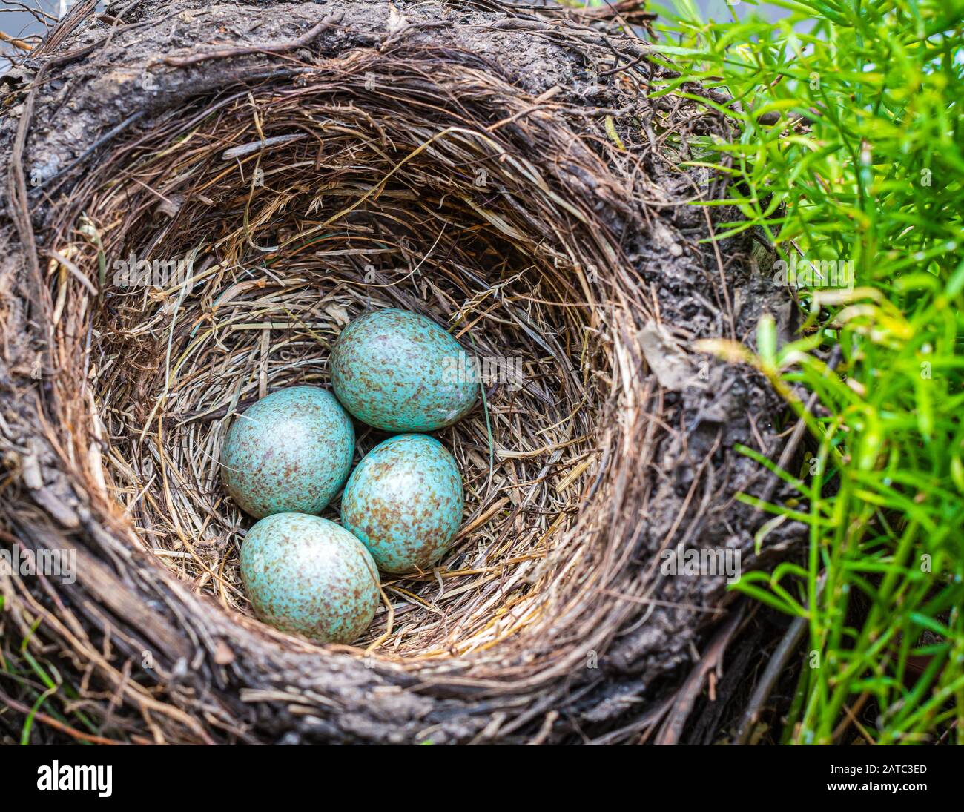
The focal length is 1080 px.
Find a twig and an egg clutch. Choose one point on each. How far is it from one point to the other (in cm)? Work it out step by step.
Twig: at (254, 48), depth ~ 18.1 cm
Egg clutch: at (374, 494), depth ~ 19.8 cm
Gap in the image plane ~ 7.8 cm
Depth gap = 19.8 - 18.1 = 1.7 cm
Straight-line distance = sqrt(gap in the image plane**2 + depth gap**2) = sqrt(7.8**2 + 1.7**2) = 8.0 cm
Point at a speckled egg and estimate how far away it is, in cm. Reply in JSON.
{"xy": [401, 371], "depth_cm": 20.0}
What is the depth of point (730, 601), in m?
0.16
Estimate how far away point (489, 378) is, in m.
0.21
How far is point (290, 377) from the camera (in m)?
0.22
